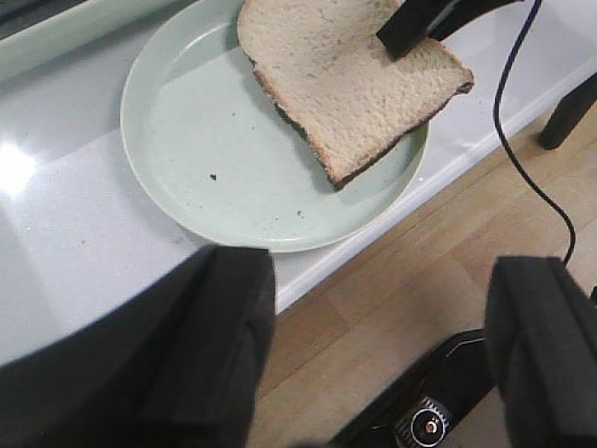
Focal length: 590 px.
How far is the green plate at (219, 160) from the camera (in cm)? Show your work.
Physical span ≈ 17.1 cm
Edges: (143, 50), (365, 223)
Span in pixels = √((365 - 143)² + (223 - 50)²) = 281 px
Depth = focal length · physical span / span in pixels = 590 · 17.1 / 281 = 35.9 cm
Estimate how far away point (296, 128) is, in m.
0.371
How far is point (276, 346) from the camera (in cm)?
105.4
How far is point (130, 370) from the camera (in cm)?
7.5
